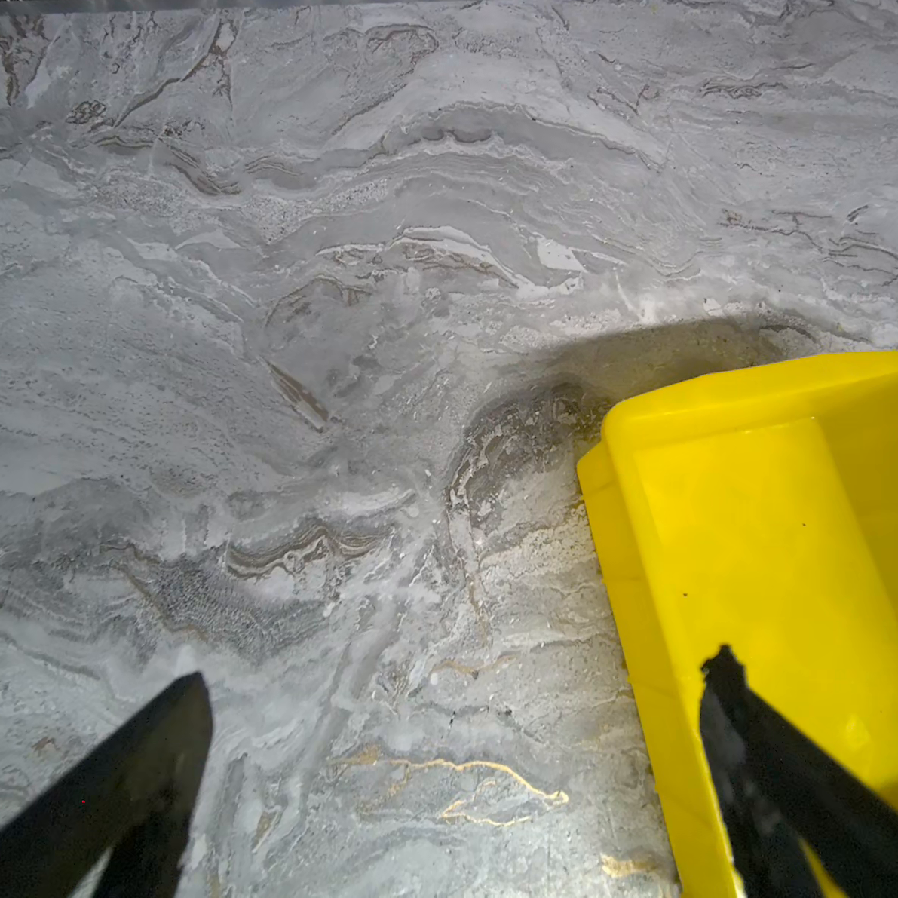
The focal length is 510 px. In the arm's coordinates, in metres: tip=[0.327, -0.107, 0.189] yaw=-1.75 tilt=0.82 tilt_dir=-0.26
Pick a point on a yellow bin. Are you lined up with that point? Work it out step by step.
Yellow bin: pixel (800, 525)
Going straight down, the gripper lands at: (433, 655)
Gap right in the picture: about 0.214 m
Gap up in the picture: about 0.065 m
Picture right, in the arm's axes = (cos(yaw), sin(yaw)) = (cos(-1.75), sin(-1.75)) = (-0.178, -0.984)
Picture up, in the arm's axes = (-sin(yaw), cos(yaw)) = (0.984, -0.178)
Move = gap right * picture right + gap up * picture up = 0.214 * (-0.178, -0.984) + 0.065 * (0.984, -0.178) = (0.026, -0.222) m
Goal = tip + move = (0.327, -0.107) + (0.026, -0.222) = (0.353, -0.329) m
Length of the move = sqrt(0.026^2 + (-0.222)^2) = 0.224 m
Lined up (within 0.02 m)? 0.224 >= 0.02, so no
